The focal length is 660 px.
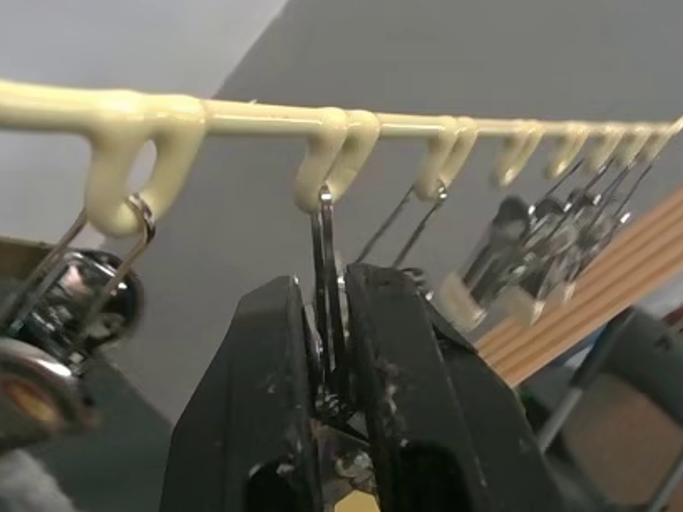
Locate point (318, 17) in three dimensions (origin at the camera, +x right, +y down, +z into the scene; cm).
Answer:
(-3.2, -32.9, 91.2)

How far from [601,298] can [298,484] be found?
0.482 meters

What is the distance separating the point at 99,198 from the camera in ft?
0.298

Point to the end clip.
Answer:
(52, 345)

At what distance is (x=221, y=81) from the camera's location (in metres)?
1.029

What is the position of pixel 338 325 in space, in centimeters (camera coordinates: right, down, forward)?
(-0.1, 1.0, 9.6)

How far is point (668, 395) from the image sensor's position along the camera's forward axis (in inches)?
42.40

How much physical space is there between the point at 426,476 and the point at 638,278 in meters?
0.472

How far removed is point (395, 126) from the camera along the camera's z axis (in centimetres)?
12.6

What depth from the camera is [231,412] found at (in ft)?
0.230

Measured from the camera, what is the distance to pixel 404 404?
0.230 ft

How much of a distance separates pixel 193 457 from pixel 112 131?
0.043m

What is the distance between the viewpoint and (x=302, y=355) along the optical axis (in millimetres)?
80

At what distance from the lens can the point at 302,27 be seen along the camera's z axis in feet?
3.045

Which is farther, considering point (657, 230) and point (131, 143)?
point (657, 230)
